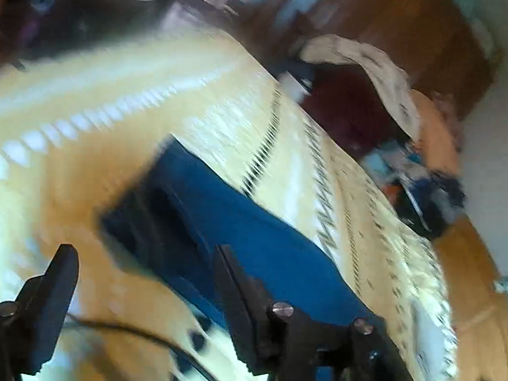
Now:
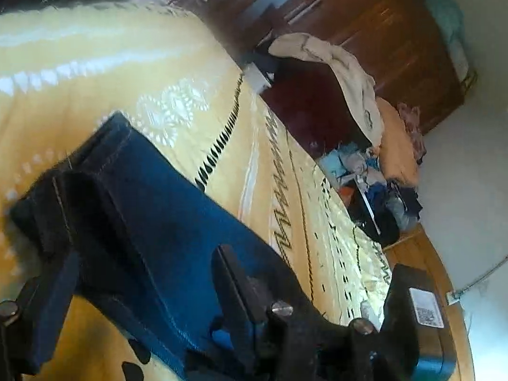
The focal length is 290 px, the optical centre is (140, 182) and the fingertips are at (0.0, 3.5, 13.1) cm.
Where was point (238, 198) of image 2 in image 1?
[284, 204]
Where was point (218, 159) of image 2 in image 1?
[263, 171]
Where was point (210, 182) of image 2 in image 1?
[258, 192]
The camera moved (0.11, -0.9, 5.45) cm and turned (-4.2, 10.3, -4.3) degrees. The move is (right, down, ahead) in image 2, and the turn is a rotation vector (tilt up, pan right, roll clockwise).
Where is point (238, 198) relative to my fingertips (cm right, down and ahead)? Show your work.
Match in image 1: (284, 204)
Lens distortion: too large to triangulate
Estimated depth: about 30.9 cm
Right of the camera: about 10.9 cm
Down from the camera: about 1.8 cm
Offset = (right, down, depth) - fingertips = (10.9, 1.8, 30.9) - (0.0, 3.5, 13.1) = (10.9, -1.7, 17.8) cm
Between the fingers? no
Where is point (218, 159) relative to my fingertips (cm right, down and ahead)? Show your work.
Match in image 1: (263, 171)
Lens distortion: too large to triangulate
Estimated depth: about 32.4 cm
Right of the camera: about 9.0 cm
Down from the camera: about -2.6 cm
Offset = (right, down, depth) - fingertips = (9.0, -2.6, 32.4) - (0.0, 3.5, 13.1) = (9.0, -6.1, 19.3) cm
Between the fingers? no
